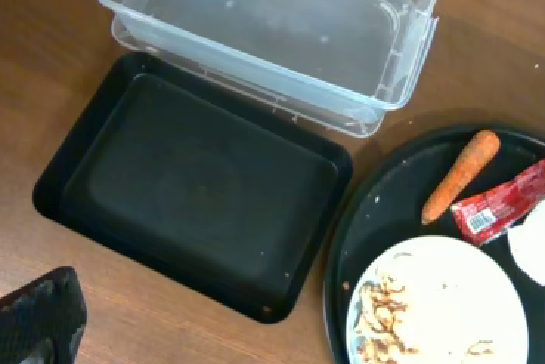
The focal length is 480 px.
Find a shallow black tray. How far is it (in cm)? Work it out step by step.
Position in the image: (203, 188)
Endpoints: (75, 123), (319, 243)
Size in the image = √((319 - 75)² + (243 - 123)²) = 272 px
Real size ≈ 28.0 cm
Distance from the camera = focal length × real size / size in the image = 480 × 28.0 / 272 = 49.4 cm
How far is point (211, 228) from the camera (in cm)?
49.5
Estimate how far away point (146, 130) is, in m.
0.516
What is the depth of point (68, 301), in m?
0.091
